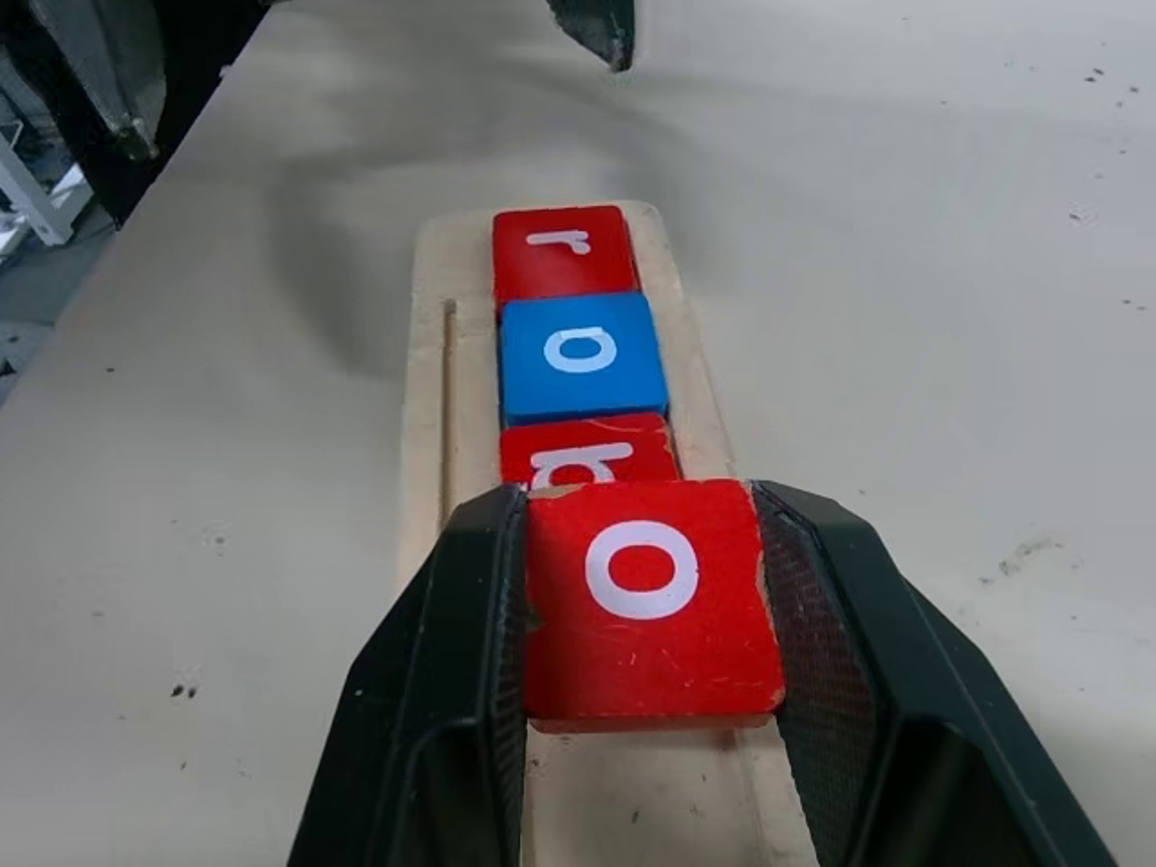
What is the distance between the camera and the blue block at (580, 356)? I need it in centimetres. No need to be exact. Reply in plain English.
From the lens, the blue block at (580, 356) is about 13 centimetres away.
What's the actual width across the blue block at (580, 356)? I need it in centimetres. No need to be exact. Reply in plain English.
The width across the blue block at (580, 356) works out to 3 centimetres.
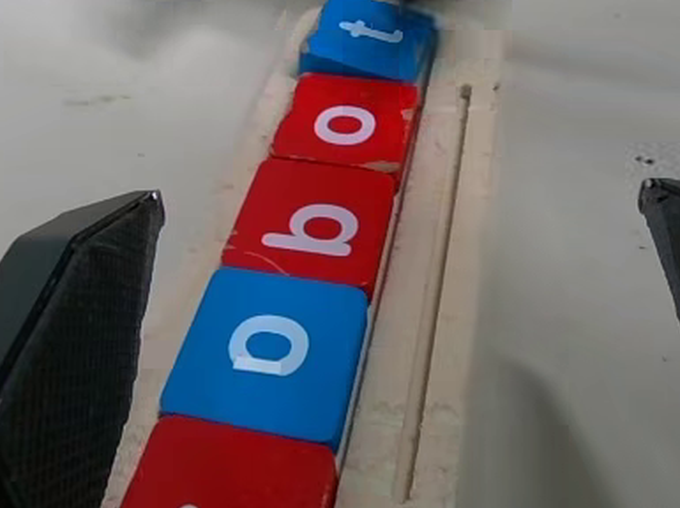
What is the distance between the camera and the blue block at (265, 364)? I need it in centimetres. No need to be exact. Reply in plain English.
From the lens, the blue block at (265, 364) is about 11 centimetres away.
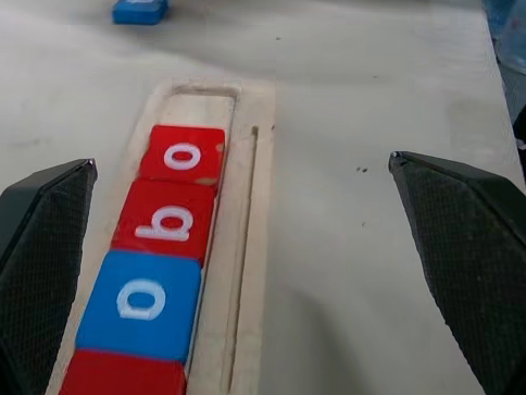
What is the distance between the camera and the blue block at (139, 312)? I need it in centimetres. No need to be exact. Reply in plain English.
From the lens, the blue block at (139, 312) is about 11 centimetres away.
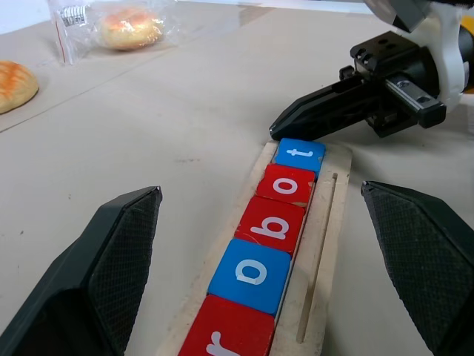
What is the distance between the camera and the blue block at (255, 289)? I need it in centimetres. No need to be exact. Reply in plain English.
From the lens, the blue block at (255, 289) is about 11 centimetres away.
